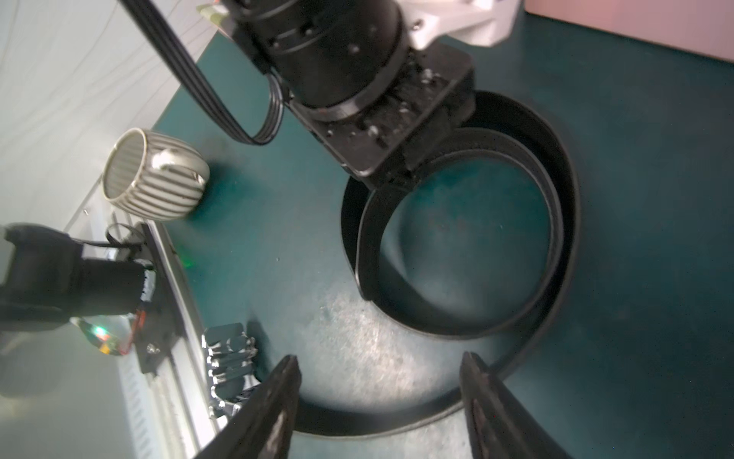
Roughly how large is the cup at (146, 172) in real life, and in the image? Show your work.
Actual span: about 12.4 cm
Edges: (108, 158), (202, 195)
Span in the image = sqrt((202 - 108)^2 + (195 - 158)^2) = 101 px
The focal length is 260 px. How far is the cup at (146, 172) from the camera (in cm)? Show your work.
Distance from the camera = focal length * actual span / span in the image = 260 * 12.4 / 101 = 31.9 cm
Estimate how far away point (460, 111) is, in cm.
11.7
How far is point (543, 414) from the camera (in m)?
0.157
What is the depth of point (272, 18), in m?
0.085
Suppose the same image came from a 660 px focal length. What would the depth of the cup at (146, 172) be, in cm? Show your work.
Distance from the camera = focal length * actual span / span in the image = 660 * 12.4 / 101 = 81.0 cm
